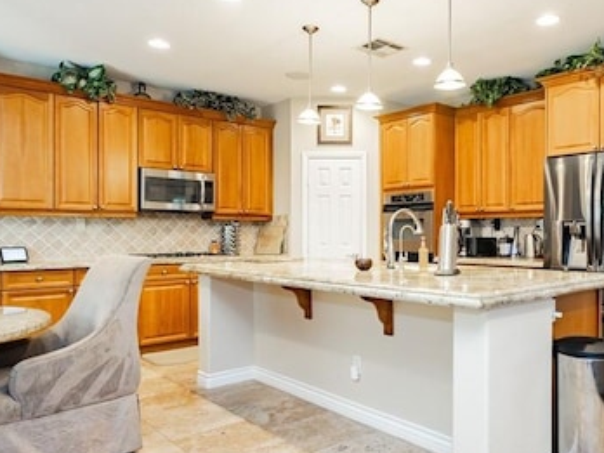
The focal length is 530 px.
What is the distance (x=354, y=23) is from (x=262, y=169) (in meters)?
2.72

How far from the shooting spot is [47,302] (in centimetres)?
495

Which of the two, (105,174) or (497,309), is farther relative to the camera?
(105,174)

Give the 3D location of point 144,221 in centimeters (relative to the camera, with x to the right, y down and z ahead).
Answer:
(-160, -5, 600)

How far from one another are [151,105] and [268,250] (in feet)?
6.52

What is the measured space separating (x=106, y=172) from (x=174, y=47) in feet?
4.84

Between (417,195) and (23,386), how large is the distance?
159 inches

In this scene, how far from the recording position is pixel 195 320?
5.65m

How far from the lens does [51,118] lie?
5189mm

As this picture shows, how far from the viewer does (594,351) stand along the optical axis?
7.18 feet

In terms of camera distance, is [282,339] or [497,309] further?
[282,339]

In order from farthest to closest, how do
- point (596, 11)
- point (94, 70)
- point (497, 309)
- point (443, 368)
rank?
point (94, 70) > point (596, 11) > point (443, 368) > point (497, 309)

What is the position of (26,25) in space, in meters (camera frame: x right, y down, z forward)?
(-1.94, -1.45, 4.29)

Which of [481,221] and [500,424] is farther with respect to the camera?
[481,221]

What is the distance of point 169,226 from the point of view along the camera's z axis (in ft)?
20.2

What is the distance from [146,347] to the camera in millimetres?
5416

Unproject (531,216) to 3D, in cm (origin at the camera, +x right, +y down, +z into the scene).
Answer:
(226, -10, 494)

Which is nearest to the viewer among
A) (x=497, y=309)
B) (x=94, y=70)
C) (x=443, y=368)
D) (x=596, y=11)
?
(x=497, y=309)

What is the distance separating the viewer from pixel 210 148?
6033mm

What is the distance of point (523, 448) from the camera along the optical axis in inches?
85.2

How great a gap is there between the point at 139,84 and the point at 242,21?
83.0 inches

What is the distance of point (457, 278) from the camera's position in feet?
7.87

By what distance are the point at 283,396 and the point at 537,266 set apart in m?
2.48
